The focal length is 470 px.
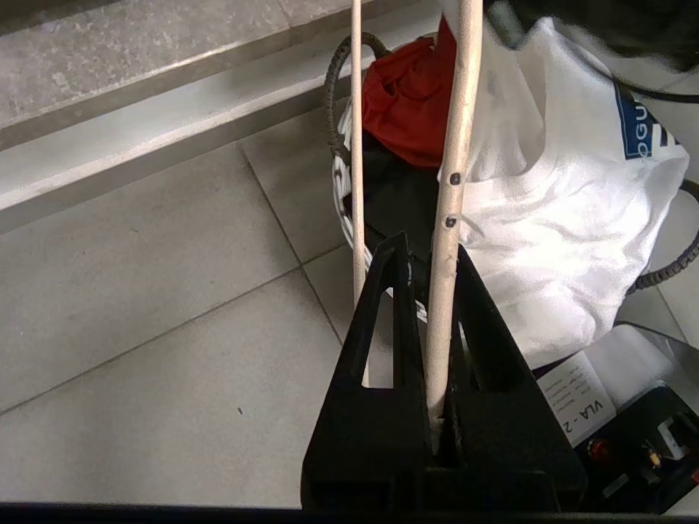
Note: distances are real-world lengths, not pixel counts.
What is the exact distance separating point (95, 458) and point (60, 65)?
562 millimetres

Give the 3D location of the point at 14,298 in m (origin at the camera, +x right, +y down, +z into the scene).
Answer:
(-0.511, 0.057, 0.745)

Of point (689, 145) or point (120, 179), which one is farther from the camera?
point (689, 145)

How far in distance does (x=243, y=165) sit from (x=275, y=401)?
1.326 ft

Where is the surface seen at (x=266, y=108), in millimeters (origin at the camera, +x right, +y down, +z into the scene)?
(-136, -250, 781)

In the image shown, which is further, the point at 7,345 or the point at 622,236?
the point at 7,345

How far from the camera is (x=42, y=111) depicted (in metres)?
0.518

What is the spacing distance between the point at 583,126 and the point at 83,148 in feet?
2.068

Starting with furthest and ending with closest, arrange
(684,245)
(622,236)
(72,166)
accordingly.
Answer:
1. (684,245)
2. (72,166)
3. (622,236)

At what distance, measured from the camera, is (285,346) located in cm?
80.4

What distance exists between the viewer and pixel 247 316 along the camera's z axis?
799 mm

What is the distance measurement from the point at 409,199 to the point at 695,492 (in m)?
0.473

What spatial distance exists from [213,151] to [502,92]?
1.746ft

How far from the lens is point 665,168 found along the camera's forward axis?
48.2 cm

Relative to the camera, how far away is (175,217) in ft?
2.617

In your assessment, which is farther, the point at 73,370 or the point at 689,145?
the point at 689,145

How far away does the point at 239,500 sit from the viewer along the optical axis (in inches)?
29.84

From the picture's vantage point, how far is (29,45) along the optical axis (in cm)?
52.1

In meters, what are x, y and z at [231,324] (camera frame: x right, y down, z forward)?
(-0.195, 0.103, 0.793)

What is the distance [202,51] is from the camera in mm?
555

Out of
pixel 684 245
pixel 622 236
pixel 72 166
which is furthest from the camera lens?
pixel 684 245

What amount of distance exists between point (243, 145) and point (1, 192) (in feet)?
1.154

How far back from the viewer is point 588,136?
1.463 ft
